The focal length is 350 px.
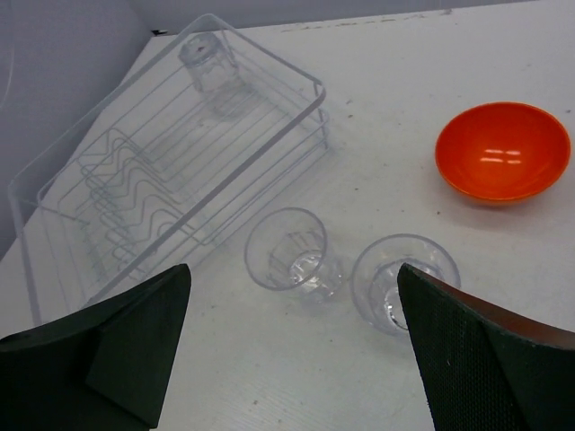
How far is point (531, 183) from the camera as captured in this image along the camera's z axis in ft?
1.055

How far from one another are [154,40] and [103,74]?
0.458ft

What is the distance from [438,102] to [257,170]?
0.253m

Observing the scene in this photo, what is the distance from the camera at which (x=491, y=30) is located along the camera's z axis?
0.460m

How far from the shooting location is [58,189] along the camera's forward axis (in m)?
0.678

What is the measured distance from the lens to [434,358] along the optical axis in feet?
0.365

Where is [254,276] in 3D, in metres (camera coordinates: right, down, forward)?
(-0.043, 0.060, 0.384)

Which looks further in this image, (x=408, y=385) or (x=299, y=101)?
(x=299, y=101)

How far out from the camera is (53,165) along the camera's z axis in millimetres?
718

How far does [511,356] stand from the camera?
7.1 centimetres

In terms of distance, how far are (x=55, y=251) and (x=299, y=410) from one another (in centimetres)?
50.0

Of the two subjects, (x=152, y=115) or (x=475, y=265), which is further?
(x=152, y=115)

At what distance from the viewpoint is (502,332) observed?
0.257 ft

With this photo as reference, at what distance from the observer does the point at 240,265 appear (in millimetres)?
441

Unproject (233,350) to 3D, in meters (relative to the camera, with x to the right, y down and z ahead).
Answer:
(-0.069, 0.145, 0.393)

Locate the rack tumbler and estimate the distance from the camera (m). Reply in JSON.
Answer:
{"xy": [208, 56], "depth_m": 0.491}

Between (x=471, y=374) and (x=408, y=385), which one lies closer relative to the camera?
(x=471, y=374)

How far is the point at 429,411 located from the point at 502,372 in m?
0.272
